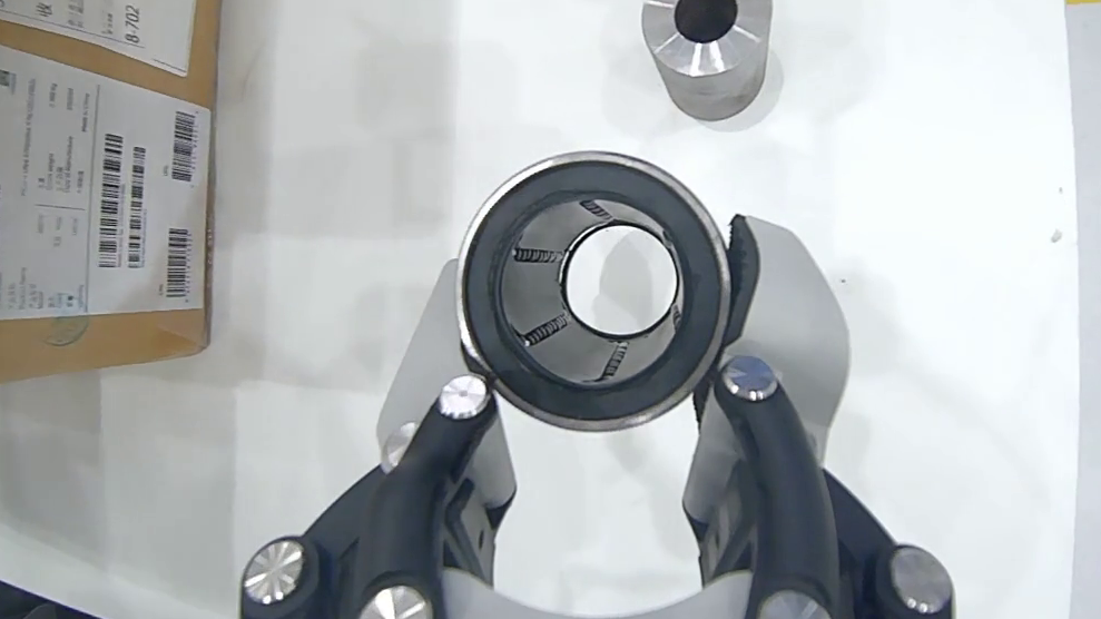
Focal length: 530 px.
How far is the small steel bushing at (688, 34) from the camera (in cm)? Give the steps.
Physical size ≈ 3.6 cm
Opposite edges: (644, 34), (768, 34)
Size in the image = 768 - 644 = 124 px
Distance = focal length · physical size / size in the image = 530 · 3.6 / 124 = 15.4 cm
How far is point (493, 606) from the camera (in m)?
0.061
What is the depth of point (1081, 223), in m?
0.646
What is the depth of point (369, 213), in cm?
23.9
